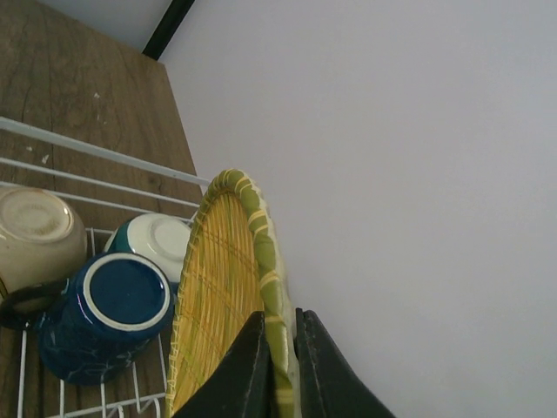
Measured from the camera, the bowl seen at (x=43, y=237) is 11.0 in away.
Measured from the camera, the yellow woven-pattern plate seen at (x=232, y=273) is 5.8 in away.
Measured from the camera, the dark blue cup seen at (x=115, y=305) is 10.2 in away.
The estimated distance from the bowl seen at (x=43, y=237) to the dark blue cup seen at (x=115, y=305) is 3.4 in.
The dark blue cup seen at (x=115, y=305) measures 3.1 in across.
